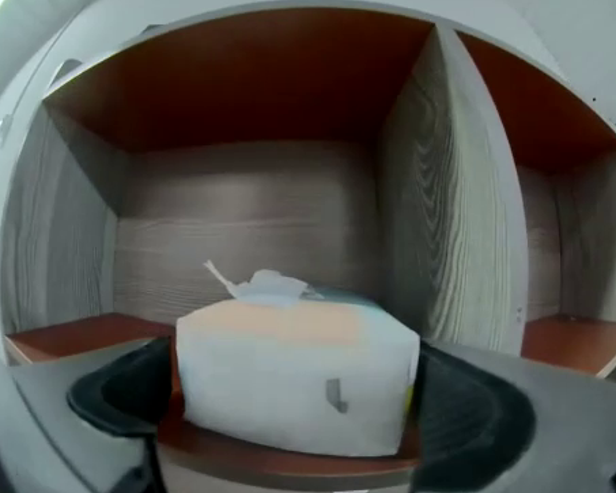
(1) From the camera, how far is point (x=222, y=151)?
Solution: 19.8 centimetres
(2) Who's farther from the camera here, point (x=340, y=162) or point (x=450, y=194)?
Solution: point (x=340, y=162)
(3) Estimate, in the real 3D scene, the distance from point (x=367, y=186) to point (x=184, y=250).
Solution: 20.1 centimetres
(4) Tell me the distance from the viewpoint to point (x=184, y=250).
Solution: 19.1 centimetres
